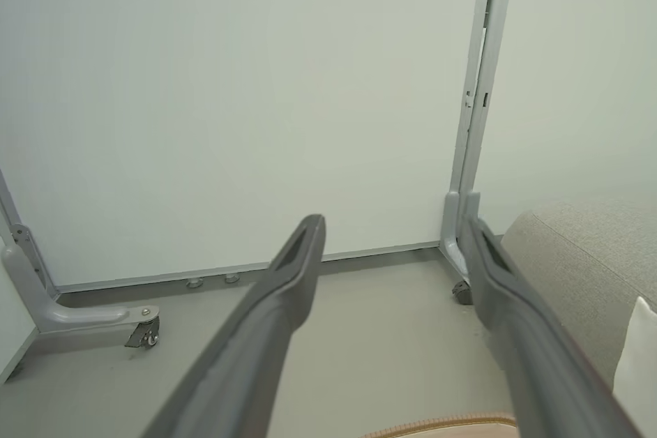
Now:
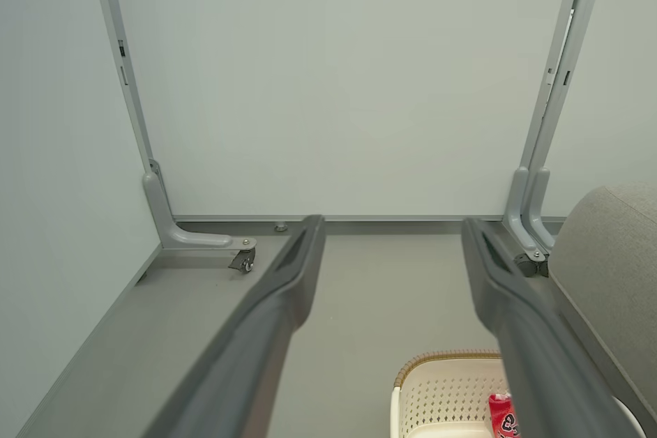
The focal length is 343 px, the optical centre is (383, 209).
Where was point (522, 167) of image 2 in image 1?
[452, 190]
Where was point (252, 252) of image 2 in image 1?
[154, 322]
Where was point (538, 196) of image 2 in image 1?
[471, 218]
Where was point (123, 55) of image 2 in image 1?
out of view
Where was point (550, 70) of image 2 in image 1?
[468, 93]
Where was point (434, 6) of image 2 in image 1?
[340, 32]
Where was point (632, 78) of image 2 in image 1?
[546, 95]
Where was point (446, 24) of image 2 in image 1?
[356, 50]
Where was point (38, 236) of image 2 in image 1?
out of view
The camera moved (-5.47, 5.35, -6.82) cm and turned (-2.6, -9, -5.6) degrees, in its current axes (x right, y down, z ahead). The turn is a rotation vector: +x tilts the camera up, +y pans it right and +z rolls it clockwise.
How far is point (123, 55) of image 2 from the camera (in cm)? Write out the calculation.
Match in image 1: out of view, so can't triangulate
Estimated depth ≈ 69.2 cm
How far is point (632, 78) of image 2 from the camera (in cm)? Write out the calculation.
Match in image 1: (546, 95)
Lens distortion: small
Without the rotation = (546, 95) rotated by (2.6, 9, 5.6) degrees = (634, 86)
Disparity in y = 86 - 78 = 8 px, too small to triangulate
Estimated depth ≈ 87.4 cm
